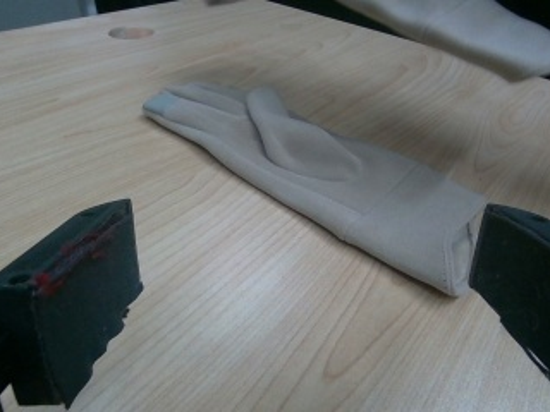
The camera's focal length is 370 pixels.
- Find the distance between the spot at (437, 98) and the camera. (in inches)
- 13.4 inches
- hey which is further back, the spot at (377, 98) or the spot at (213, 351)
- the spot at (377, 98)
- Estimate the distance between the camera and the spot at (71, 67). (in inches)
- 13.3 inches
